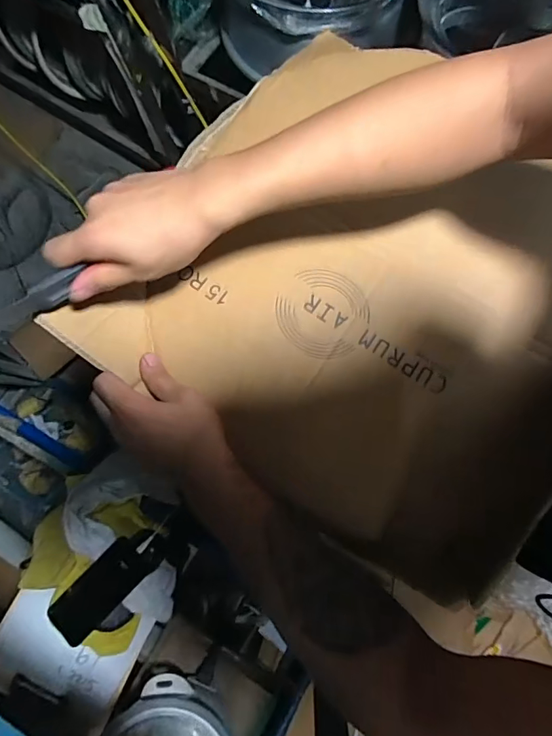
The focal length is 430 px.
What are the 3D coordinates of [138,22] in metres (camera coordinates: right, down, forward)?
(-0.319, -0.818, 0.998)

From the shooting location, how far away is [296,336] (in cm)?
42.4

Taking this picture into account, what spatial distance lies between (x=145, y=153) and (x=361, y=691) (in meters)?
1.844

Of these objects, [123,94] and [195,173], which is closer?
[195,173]

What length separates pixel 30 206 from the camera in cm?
180.6

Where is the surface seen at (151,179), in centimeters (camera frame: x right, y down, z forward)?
(-9.3, -14.5, 33.0)

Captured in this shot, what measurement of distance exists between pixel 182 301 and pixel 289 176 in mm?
181

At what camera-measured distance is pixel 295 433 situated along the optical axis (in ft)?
1.344

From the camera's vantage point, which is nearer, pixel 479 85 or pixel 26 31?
pixel 479 85

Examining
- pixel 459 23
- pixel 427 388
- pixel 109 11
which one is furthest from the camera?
pixel 109 11

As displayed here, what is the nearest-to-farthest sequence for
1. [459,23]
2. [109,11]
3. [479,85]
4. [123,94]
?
[479,85]
[459,23]
[109,11]
[123,94]

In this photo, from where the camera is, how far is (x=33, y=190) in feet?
6.016

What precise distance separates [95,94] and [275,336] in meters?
1.612

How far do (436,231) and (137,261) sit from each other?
0.294m

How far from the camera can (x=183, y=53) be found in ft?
3.512

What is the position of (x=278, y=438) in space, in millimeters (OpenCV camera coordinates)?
(5, 64, 407)

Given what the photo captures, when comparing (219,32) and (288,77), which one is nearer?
(288,77)

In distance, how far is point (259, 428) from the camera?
16.00 inches

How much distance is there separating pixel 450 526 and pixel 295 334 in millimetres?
226

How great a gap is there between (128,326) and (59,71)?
1.737 m

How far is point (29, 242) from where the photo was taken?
5.904 ft

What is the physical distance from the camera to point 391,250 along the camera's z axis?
0.431m

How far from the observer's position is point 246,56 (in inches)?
38.20
